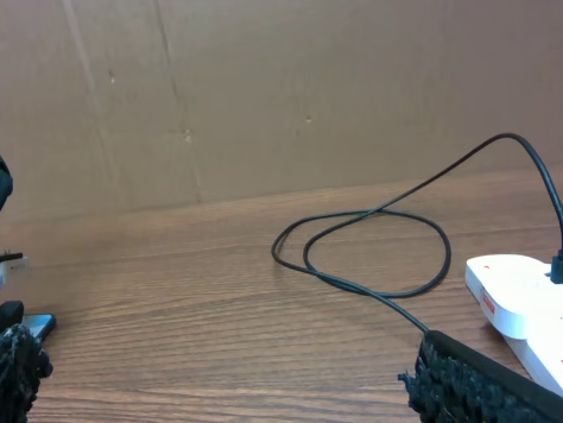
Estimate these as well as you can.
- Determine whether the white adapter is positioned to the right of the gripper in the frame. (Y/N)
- Y
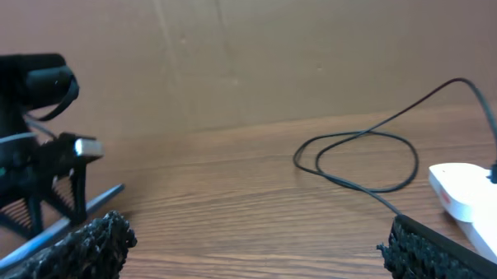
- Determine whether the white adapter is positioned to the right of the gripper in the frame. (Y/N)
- Y
